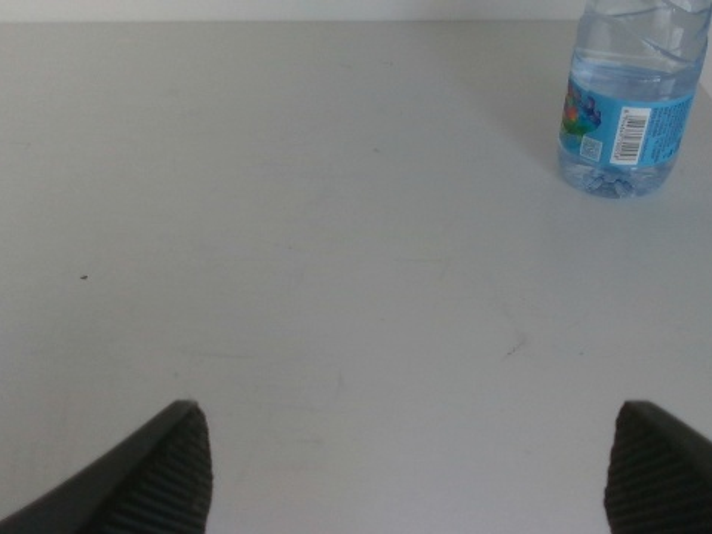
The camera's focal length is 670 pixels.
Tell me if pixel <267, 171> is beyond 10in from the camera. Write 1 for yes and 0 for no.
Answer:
1
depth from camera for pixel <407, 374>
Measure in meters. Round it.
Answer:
0.29m, roughly.
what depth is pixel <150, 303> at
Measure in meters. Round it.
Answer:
I'd estimate 0.32m.
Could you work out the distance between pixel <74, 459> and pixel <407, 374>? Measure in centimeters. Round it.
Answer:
Somewhere around 13cm.
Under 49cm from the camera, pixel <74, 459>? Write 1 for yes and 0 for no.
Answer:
1
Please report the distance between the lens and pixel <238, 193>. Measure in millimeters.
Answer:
392mm or so.
